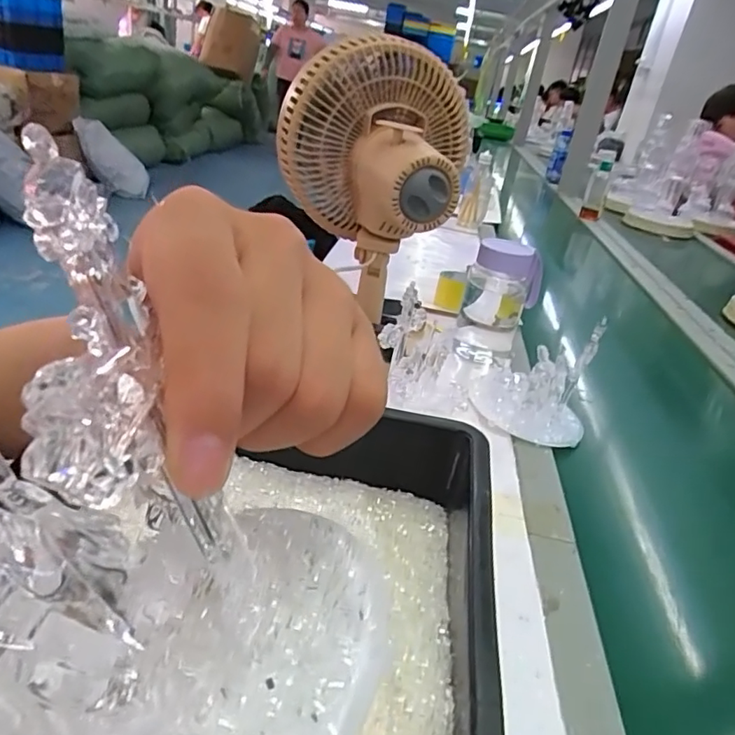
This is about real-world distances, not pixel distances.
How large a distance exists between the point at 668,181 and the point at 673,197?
70 mm

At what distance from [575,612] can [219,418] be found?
1.191ft

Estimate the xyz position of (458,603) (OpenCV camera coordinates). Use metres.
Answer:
(0.055, 0.142, 0.334)

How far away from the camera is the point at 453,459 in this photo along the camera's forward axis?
1.325 feet

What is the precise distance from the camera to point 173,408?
11.6 cm

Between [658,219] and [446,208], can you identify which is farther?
[658,219]

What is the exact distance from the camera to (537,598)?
0.39 meters

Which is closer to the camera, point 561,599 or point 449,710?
point 449,710

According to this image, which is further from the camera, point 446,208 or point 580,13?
point 580,13

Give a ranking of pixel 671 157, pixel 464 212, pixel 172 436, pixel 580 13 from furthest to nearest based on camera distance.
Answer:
pixel 580 13, pixel 671 157, pixel 464 212, pixel 172 436

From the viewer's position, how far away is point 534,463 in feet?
1.83

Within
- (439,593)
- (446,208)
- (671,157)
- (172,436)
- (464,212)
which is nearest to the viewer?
(172,436)

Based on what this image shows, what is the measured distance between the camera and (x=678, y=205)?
1885mm

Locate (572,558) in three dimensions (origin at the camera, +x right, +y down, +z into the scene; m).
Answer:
(0.161, 0.150, 0.437)

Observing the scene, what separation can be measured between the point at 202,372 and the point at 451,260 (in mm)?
1114

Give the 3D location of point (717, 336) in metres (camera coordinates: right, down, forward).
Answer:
(0.592, -0.053, 0.942)

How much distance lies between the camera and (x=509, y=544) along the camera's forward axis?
1.429ft

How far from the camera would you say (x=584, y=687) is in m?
0.34

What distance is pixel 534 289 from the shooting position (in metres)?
0.72

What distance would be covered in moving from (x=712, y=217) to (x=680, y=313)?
109.4 cm

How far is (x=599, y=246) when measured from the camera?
176.0cm

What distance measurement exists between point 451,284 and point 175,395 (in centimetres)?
78.4

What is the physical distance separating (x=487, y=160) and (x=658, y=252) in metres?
0.79
